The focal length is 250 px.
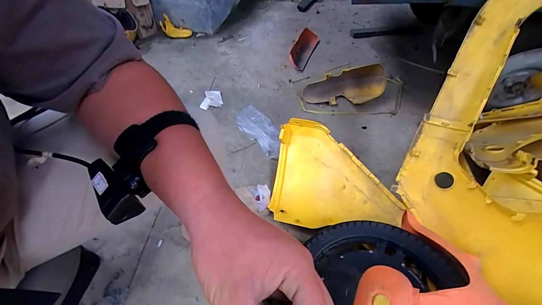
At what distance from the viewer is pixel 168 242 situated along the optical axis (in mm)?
741

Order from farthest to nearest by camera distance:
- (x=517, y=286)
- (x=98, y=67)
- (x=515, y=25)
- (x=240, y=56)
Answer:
(x=240, y=56)
(x=515, y=25)
(x=517, y=286)
(x=98, y=67)

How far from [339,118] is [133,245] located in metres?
0.873

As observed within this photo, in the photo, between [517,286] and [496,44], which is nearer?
[517,286]

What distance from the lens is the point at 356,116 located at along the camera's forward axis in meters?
1.074

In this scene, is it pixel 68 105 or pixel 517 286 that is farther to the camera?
pixel 517 286

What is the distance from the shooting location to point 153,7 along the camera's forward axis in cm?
129.7

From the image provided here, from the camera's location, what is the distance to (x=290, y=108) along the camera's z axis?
109.9cm

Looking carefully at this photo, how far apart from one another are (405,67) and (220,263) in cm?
142.3

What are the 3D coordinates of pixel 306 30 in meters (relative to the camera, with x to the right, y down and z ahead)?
(0.172, -0.588, 1.213)

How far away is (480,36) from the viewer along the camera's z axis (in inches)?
24.65

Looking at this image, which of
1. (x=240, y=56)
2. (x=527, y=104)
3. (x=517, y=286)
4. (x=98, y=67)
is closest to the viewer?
(x=98, y=67)

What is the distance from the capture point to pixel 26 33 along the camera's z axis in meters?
0.205

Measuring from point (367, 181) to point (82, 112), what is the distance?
2.285 ft

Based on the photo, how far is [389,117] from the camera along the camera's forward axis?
1.089 m

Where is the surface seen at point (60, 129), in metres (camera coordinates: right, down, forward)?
(-0.274, -0.030, 0.326)

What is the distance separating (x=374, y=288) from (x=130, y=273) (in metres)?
0.628

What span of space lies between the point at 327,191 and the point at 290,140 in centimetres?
21.2

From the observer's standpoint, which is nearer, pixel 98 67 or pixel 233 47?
pixel 98 67

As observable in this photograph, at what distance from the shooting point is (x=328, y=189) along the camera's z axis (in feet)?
2.603

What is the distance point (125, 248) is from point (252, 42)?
111.7cm

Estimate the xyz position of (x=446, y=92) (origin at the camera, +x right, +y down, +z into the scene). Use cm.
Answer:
(45.8, -15.8, 65.7)

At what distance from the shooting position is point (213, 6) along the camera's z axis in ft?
4.027
